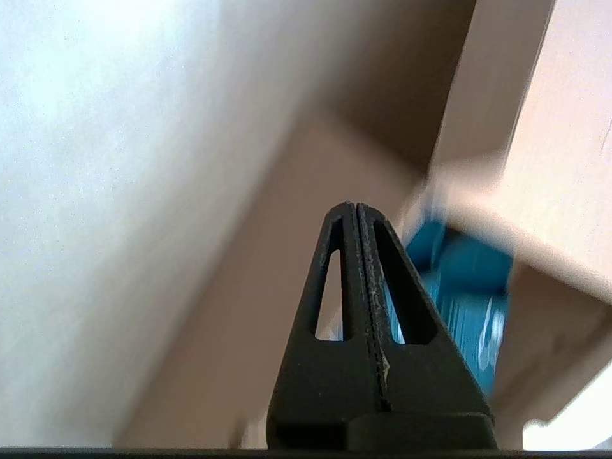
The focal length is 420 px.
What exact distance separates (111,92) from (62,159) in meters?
0.040

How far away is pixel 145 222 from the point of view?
0.229 metres

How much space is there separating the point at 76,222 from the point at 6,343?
0.325ft

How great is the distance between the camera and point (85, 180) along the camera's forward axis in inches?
7.98

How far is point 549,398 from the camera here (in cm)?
30.8

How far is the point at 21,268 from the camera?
0.722ft

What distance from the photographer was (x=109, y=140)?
0.639 ft

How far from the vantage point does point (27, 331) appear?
0.248 meters

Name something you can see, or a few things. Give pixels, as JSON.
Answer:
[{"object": "shoes", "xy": [462, 287]}]

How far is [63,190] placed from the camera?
0.202 metres

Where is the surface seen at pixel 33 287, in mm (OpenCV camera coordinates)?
(-150, 32, 230)

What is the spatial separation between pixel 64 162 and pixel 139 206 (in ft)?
0.134

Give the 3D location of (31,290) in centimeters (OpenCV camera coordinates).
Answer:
(-15.2, 3.4, 23.1)

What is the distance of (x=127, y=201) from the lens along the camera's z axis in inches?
8.55

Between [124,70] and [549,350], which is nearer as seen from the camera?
[124,70]

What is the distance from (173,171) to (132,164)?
0.065ft
